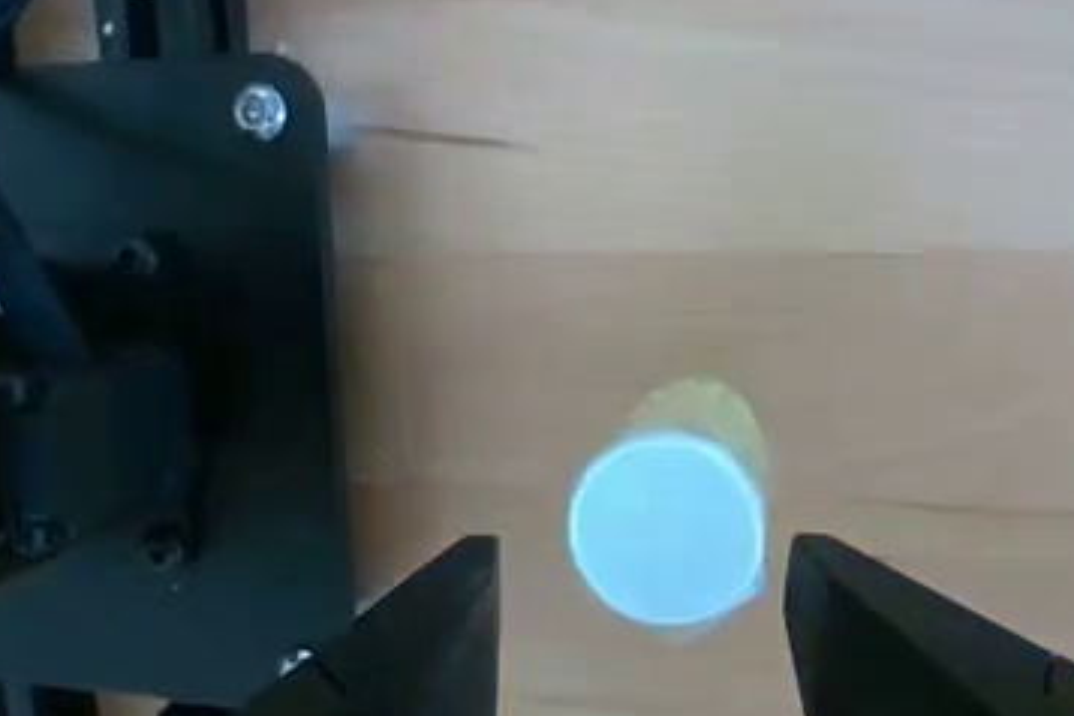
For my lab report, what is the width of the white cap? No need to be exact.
Somewhere near 1 inch.
